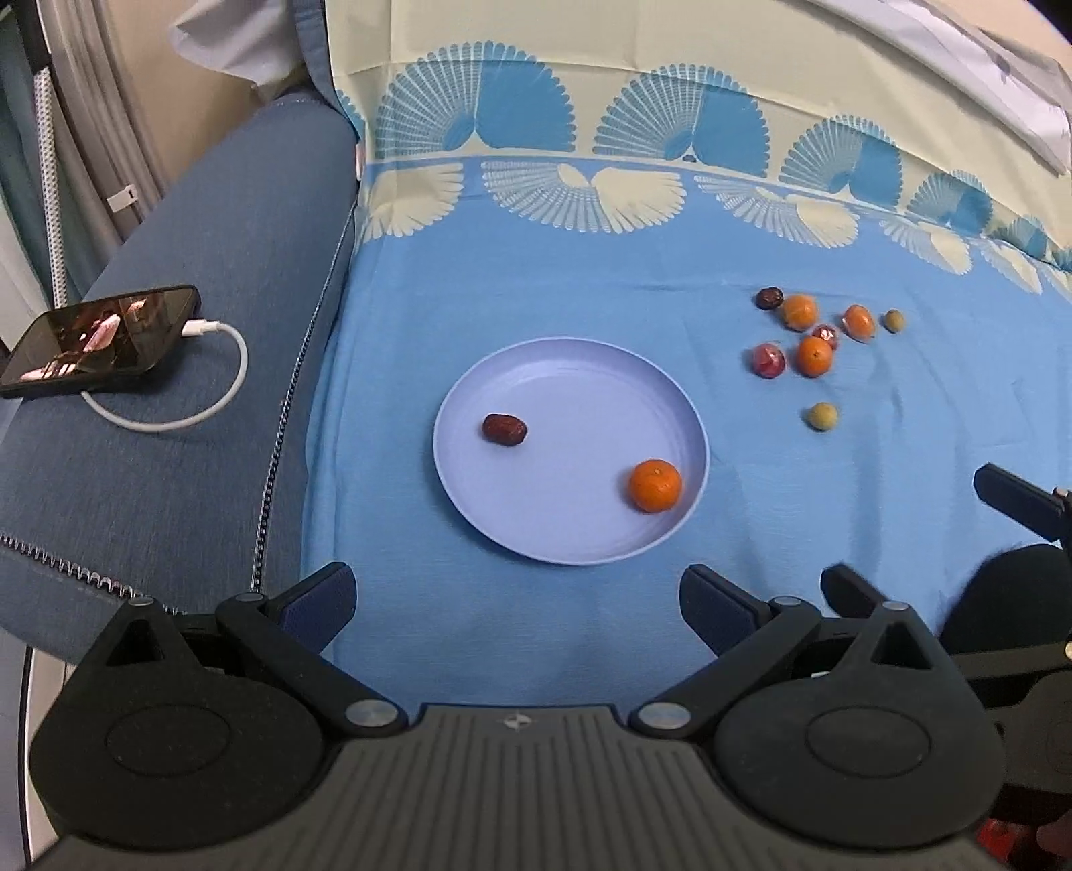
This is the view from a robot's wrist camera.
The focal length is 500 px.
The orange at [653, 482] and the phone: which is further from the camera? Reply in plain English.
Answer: My answer is the orange.
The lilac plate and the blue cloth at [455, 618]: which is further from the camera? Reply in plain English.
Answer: My answer is the lilac plate.
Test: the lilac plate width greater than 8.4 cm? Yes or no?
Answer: yes
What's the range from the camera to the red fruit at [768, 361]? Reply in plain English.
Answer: Its depth is about 40.2 cm.
